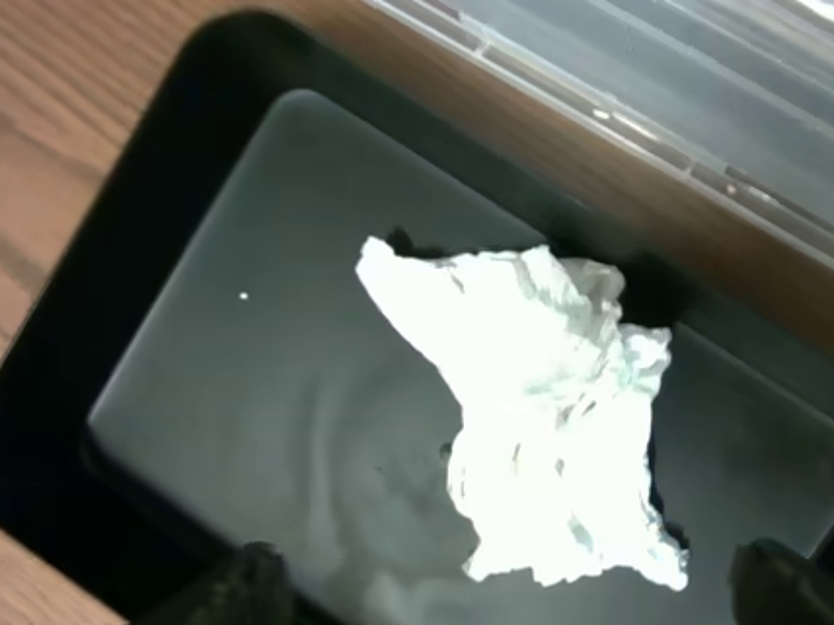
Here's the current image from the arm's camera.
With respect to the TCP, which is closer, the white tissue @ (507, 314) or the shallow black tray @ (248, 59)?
The white tissue is the closer one.

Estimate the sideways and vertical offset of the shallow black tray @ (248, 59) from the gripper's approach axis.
Move 3.4 inches left and 2.7 inches up.

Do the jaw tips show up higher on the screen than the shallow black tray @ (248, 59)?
No.

